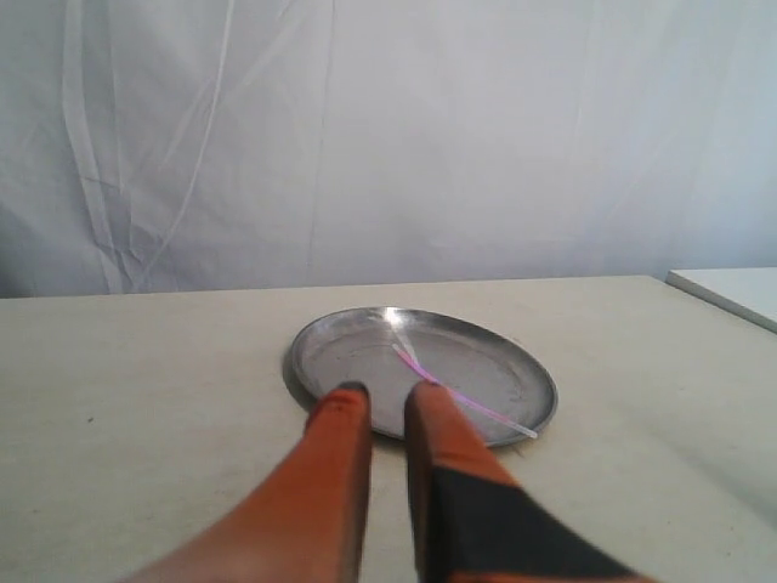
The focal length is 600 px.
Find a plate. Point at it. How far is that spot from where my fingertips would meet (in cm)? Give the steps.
Where the fingertips would meet: pixel (395, 423), depth ≈ 12.0 cm
Plate: pixel (349, 345), depth ≈ 61.5 cm
Ahead = object depth - fingertip depth = 61.5 - 12.0 = 49.5 cm
Right of the fingertips ≈ -4.1 cm
Down from the fingertips ≈ 5.2 cm
Distance = √(ahead² + right² + down²) = √(49.5² + (-4.1)² + 5.2²) = 49.9 cm
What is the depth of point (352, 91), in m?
0.799
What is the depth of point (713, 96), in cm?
106.5
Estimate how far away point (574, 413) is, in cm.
56.6
